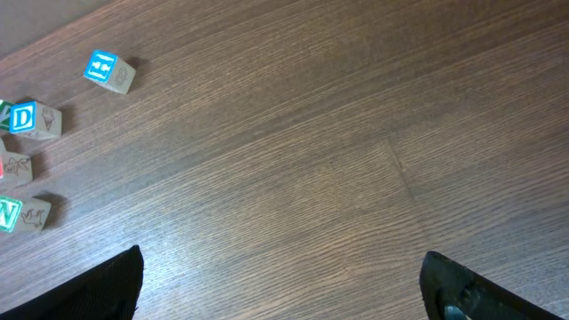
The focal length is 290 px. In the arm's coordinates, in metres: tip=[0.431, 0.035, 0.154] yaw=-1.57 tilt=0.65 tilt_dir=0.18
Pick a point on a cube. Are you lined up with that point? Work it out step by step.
Cube: at (109, 71)
Going straight down, the gripper lands at: (307, 238)
Offset right in the picture ≈ -0.193 m
Offset up in the picture ≈ 0.159 m
Picture right, in the arm's axes = (cos(yaw), sin(yaw)) = (cos(-1.57), sin(-1.57)) = (0.001, -1.000)
Picture up, in the arm's axes = (-sin(yaw), cos(yaw)) = (1.000, 0.001)
Move = offset right × picture right + offset up × picture up = -0.193 × (0.001, -1.000) + 0.159 × (1.000, 0.001) = (0.159, 0.193) m
Goal = tip + move = (0.431, 0.035) + (0.159, 0.193) = (0.590, 0.228) m
Length of the move = √(0.159² + 0.193²) = 0.250 m
Lined up (within 0.02 m)? 0.250 ≥ 0.02, so no
